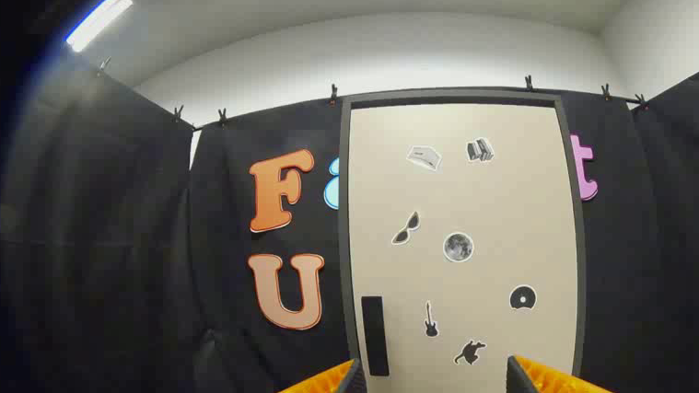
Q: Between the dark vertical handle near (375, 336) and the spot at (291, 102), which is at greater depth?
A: the spot at (291, 102)
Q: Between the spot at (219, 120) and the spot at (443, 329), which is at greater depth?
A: the spot at (219, 120)
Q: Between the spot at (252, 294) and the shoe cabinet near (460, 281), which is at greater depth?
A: the spot at (252, 294)
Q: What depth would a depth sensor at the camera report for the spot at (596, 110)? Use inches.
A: 34.6 inches
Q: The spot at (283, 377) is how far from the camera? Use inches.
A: 35.5 inches
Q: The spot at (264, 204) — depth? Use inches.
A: 41.8 inches
